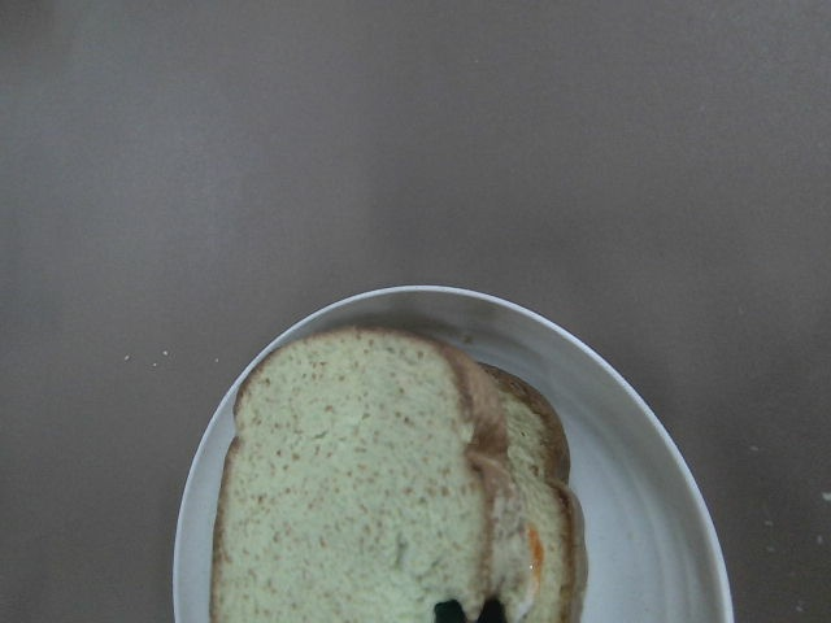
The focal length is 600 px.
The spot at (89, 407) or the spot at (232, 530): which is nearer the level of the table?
the spot at (89, 407)
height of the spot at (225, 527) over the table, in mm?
59 millimeters
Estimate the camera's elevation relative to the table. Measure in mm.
217 millimeters
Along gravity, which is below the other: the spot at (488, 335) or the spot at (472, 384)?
the spot at (488, 335)
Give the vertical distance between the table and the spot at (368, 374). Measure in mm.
62 millimeters
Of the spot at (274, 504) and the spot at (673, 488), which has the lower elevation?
the spot at (673, 488)
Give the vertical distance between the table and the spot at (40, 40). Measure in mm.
0 millimeters
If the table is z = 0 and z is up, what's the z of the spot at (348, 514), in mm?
63 millimeters
